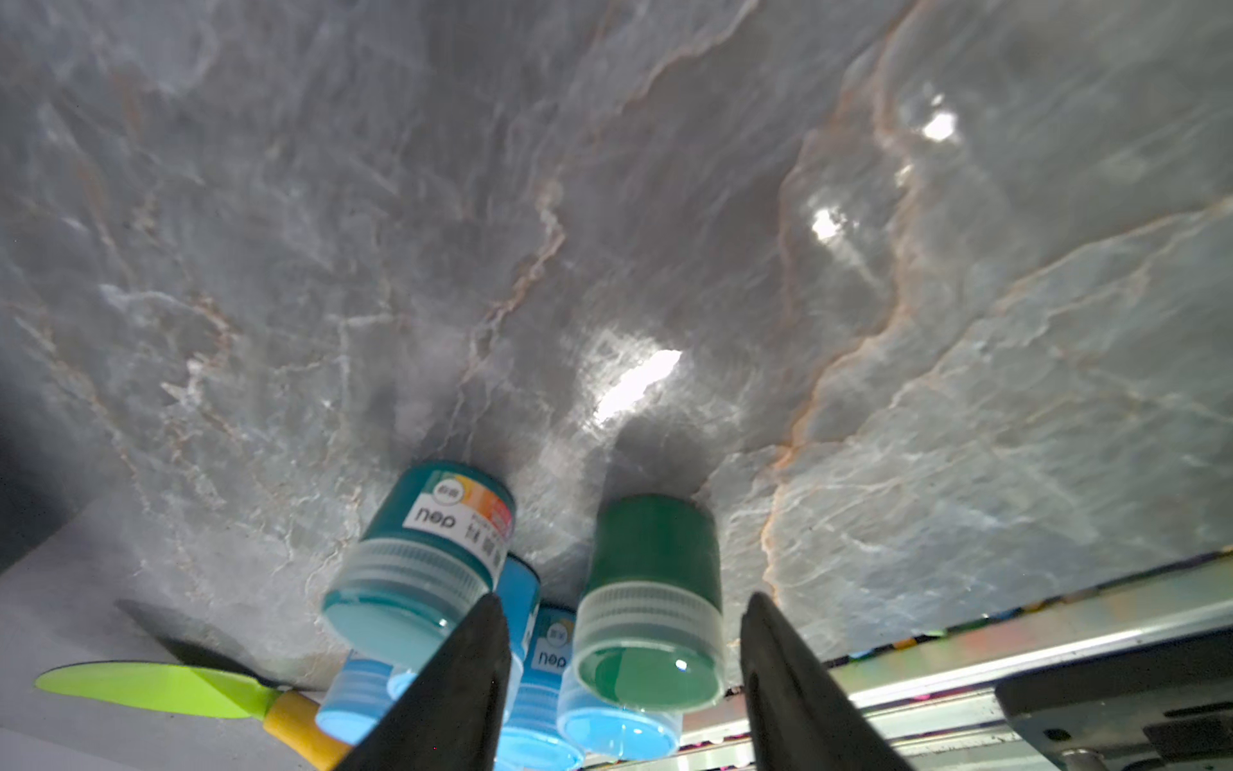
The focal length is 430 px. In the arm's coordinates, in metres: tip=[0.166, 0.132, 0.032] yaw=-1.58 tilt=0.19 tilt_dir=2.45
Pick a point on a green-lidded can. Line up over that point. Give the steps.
Green-lidded can: pixel (648, 646)
Going straight down, the gripper lands at: (620, 623)
Gap right in the picture ≈ 0.007 m
Gap up in the picture ≈ 0.008 m (as if seen from straight overhead; perspective puts the point's pixel below the landing spot)
Picture right, in the arm's axes = (cos(yaw), sin(yaw)) = (cos(-1.58), sin(-1.58)) = (-0.009, -1.000)
Picture up, in the arm's axes = (-sin(yaw), cos(yaw)) = (1.000, -0.009)
Move = gap right × picture right + gap up × picture up = 0.007 × (-0.009, -1.000) + 0.008 × (1.000, -0.009) = (0.008, -0.007) m
Goal = tip + move = (0.166, 0.132) + (0.008, -0.007) = (0.174, 0.125) m
Distance to move = √(0.008² + (-0.007)²) = 0.011 m
Already lined up (within 0.02 m)? 0.011 < 0.02, so yes
